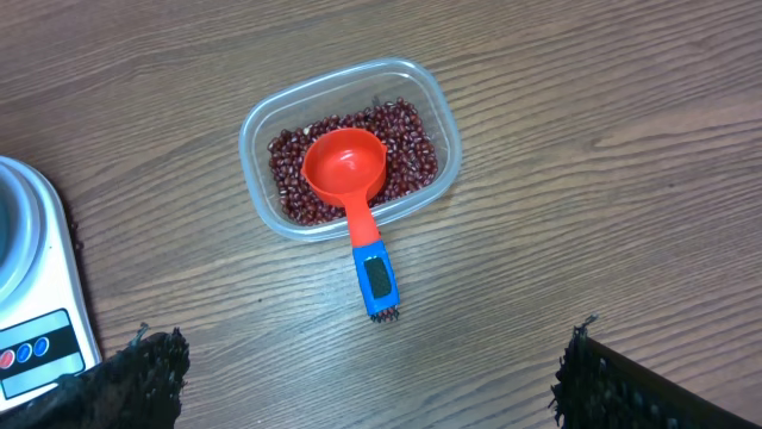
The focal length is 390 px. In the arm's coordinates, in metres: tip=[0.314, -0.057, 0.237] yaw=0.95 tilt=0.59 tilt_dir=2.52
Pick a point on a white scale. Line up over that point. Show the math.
White scale: pixel (49, 347)
Where the gripper would land: (377, 307)
Gap right in the picture: about -0.271 m
Gap up in the picture: about -0.042 m
Picture right, in the arm's axes = (cos(yaw), sin(yaw)) = (cos(0.95), sin(0.95)) = (0.582, 0.813)
Picture up, in the arm's axes = (-sin(yaw), cos(yaw)) = (-0.813, 0.582)
Move = gap right * picture right + gap up * picture up = -0.271 * (0.582, 0.813) + (-0.042) * (-0.813, 0.582) = (-0.124, -0.245) m
New position = tip + move = (0.314, -0.057) + (-0.124, -0.245) = (0.190, -0.302) m
Length of the move = sqrt((-0.124)^2 + (-0.245)^2) = 0.275 m
Already lined up (within 0.02 m)? 0.275 >= 0.02, so no
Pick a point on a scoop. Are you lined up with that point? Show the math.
Scoop: pixel (345, 159)
Where the gripper would land: (377, 307)
Gap right in the picture: about -0.027 m
Gap up in the picture: about 0.116 m
Picture right, in the arm's axes = (cos(yaw), sin(yaw)) = (cos(0.95), sin(0.95)) = (0.582, 0.813)
Picture up, in the arm's axes = (-sin(yaw), cos(yaw)) = (-0.813, 0.582)
Move = gap right * picture right + gap up * picture up = -0.027 * (0.582, 0.813) + 0.116 * (-0.813, 0.582) = (-0.110, 0.046) m
New position = tip + move = (0.314, -0.057) + (-0.110, 0.046) = (0.204, -0.011) m
Length of the move = sqrt((-0.110)^2 + 0.046^2) = 0.119 m
Lined up (within 0.02 m)? 0.119 >= 0.02, so no
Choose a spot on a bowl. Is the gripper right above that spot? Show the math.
Bowl: pixel (382, 79)
Where the gripper would land: (377, 307)
Gap right in the picture: about 0.002 m
Gap up in the picture: about 0.172 m
Picture right, in the arm's axes = (cos(yaw), sin(yaw)) = (cos(0.95), sin(0.95)) = (0.582, 0.813)
Picture up, in the arm's axes = (-sin(yaw), cos(yaw)) = (-0.813, 0.582)
Move = gap right * picture right + gap up * picture up = 0.002 * (0.582, 0.813) + 0.172 * (-0.813, 0.582) = (-0.139, 0.102) m
New position = tip + move = (0.314, -0.057) + (-0.139, 0.102) = (0.175, 0.045) m
Length of the move = sqrt((-0.139)^2 + 0.102^2) = 0.172 m
Lined up (within 0.02 m)? 0.172 >= 0.02, so no
